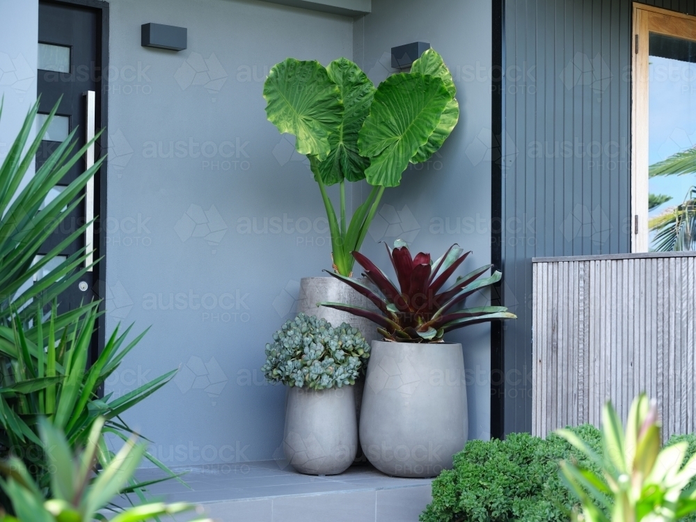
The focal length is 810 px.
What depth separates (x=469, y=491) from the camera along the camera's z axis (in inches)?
136

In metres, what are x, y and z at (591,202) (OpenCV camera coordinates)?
(1.41, -0.34, 4.66)

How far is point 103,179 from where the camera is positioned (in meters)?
4.41

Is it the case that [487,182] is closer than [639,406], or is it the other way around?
[639,406]

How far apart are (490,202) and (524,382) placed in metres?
0.99

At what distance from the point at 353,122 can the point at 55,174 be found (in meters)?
2.10

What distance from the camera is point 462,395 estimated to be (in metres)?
4.23

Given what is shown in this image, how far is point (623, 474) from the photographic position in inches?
41.1

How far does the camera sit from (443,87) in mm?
4180

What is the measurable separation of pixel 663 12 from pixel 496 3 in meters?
1.36

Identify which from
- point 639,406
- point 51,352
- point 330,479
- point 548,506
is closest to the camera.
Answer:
point 639,406

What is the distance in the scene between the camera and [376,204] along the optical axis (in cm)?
454

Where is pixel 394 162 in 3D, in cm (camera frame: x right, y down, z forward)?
(25, -53, 430)

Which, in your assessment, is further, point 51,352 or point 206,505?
point 206,505

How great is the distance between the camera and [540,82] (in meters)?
4.50

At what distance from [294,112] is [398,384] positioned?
5.04 ft

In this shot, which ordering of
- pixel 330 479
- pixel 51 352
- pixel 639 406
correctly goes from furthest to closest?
pixel 330 479 → pixel 51 352 → pixel 639 406

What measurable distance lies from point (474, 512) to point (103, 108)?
2869 mm

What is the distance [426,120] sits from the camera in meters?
4.23

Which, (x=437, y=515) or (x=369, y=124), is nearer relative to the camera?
(x=437, y=515)

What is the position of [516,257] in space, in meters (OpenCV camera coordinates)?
(0.91, -0.02, 4.35)

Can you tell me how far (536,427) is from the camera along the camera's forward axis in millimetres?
4242

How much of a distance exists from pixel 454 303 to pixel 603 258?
79 cm
